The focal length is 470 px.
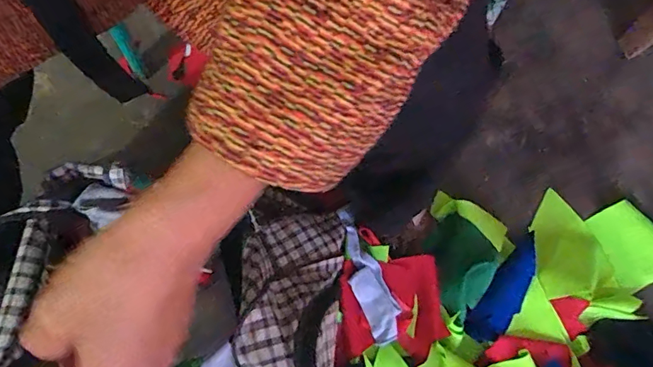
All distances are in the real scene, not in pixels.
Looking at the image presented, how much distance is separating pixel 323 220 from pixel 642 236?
437 mm

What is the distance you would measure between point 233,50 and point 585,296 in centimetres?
57.2

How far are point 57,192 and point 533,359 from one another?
1.941ft

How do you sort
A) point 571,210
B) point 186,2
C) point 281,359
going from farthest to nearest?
point 571,210
point 281,359
point 186,2

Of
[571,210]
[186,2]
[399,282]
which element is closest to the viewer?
[186,2]

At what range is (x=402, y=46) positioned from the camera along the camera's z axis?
20.3 cm

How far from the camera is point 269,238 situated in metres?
0.548

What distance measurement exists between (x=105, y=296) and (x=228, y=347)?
28.1cm

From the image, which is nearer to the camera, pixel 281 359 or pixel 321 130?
pixel 321 130

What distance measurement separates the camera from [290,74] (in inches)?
7.74

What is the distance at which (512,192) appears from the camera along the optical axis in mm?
677

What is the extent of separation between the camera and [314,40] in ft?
0.644

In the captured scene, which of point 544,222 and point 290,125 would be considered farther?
point 544,222

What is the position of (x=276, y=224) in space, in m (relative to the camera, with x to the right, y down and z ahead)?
(-0.060, 0.050, 0.562)

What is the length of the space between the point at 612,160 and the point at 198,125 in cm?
68.9

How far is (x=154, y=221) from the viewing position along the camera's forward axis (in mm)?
196

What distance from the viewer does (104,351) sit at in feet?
0.668

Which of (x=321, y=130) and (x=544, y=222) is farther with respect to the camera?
(x=544, y=222)

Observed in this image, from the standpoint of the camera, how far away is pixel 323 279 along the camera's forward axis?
0.553m

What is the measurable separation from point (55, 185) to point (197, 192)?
41.7cm

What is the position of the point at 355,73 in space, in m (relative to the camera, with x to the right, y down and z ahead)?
(0.012, -0.047, 0.198)

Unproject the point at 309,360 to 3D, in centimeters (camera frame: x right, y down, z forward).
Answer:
(-1.7, 17.6, 46.5)

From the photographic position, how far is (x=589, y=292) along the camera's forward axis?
595mm
